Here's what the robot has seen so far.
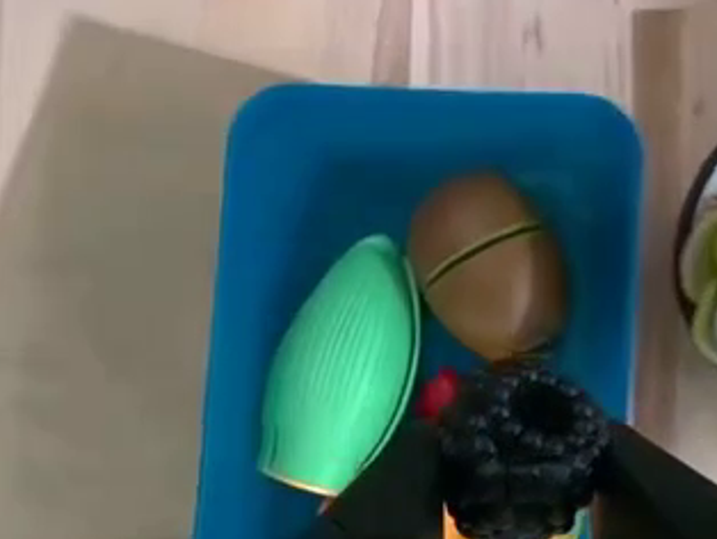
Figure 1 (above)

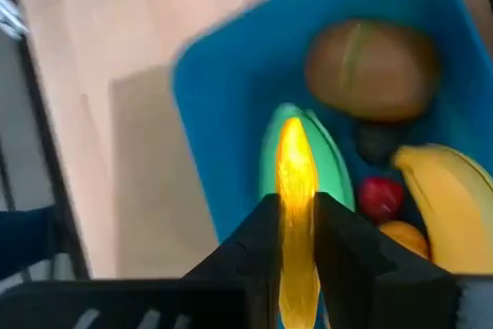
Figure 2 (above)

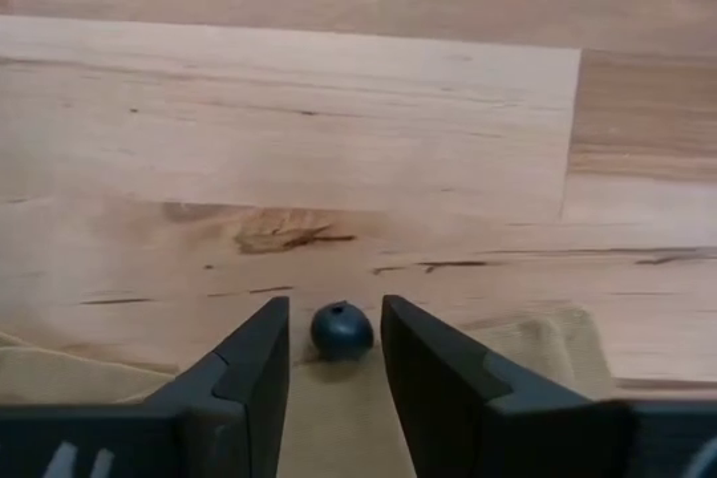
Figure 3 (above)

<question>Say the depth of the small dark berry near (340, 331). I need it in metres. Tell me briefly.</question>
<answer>The depth is 0.107 m.</answer>
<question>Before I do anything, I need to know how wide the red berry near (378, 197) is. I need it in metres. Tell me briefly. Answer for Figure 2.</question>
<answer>That'd be about 0.022 m.</answer>
